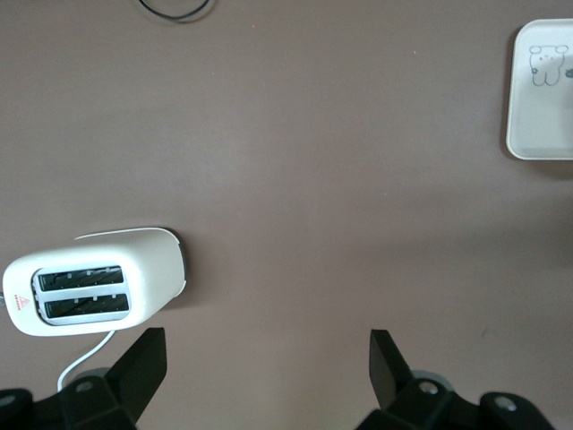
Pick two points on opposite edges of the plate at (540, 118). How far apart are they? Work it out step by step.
True size ≈ 22.2 cm
Edge pixels: (539, 20), (539, 159)
Size in the image = 159 - 20 = 139 px
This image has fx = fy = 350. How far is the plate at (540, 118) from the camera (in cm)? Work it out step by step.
Depth = focal length * true size / size in the image = 350 * 22.2 / 139 = 55.9 cm
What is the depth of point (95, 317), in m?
0.529
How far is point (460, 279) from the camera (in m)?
0.620
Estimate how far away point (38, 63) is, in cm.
61.0
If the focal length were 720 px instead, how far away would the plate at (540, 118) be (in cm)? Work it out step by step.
Depth = focal length * true size / size in the image = 720 * 22.2 / 139 = 115.0 cm
